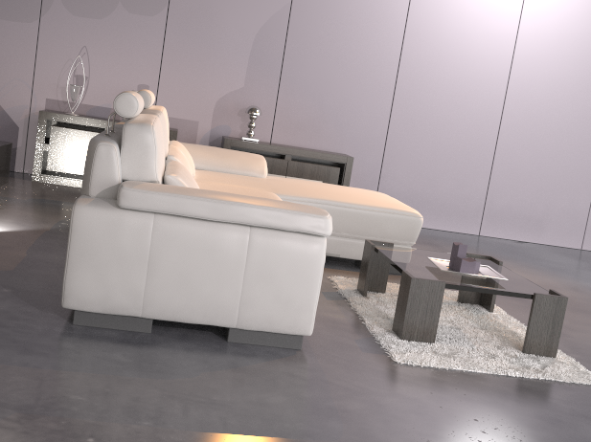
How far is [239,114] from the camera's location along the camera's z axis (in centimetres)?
721

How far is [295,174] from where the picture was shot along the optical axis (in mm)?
6928

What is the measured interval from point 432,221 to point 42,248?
13.6ft

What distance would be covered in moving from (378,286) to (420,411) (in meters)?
1.71

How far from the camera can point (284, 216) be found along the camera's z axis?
3094 millimetres

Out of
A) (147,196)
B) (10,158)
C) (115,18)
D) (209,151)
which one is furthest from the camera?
(115,18)

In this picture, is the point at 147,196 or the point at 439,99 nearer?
the point at 147,196

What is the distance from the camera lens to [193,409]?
2445 millimetres

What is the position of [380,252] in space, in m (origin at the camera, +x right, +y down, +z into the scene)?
(0.41, 0.15, 4.12)

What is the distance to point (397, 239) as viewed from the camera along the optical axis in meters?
5.06

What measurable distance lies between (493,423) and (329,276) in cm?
202

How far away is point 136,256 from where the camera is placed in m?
3.04

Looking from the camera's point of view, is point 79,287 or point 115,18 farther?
point 115,18

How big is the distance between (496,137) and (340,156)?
5.07 ft

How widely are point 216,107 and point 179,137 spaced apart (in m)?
0.40

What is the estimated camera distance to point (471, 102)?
7462 mm

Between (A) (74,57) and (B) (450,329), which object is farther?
(A) (74,57)

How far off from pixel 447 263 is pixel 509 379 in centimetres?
85

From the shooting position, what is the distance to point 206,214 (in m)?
3.05

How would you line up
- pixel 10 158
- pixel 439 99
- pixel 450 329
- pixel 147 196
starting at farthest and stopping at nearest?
pixel 439 99, pixel 10 158, pixel 450 329, pixel 147 196

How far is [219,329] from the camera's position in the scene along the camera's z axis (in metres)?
3.32

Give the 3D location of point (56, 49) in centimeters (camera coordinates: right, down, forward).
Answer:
(-194, -140, 694)

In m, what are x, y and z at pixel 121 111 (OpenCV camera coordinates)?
(-0.68, -0.43, 3.34)
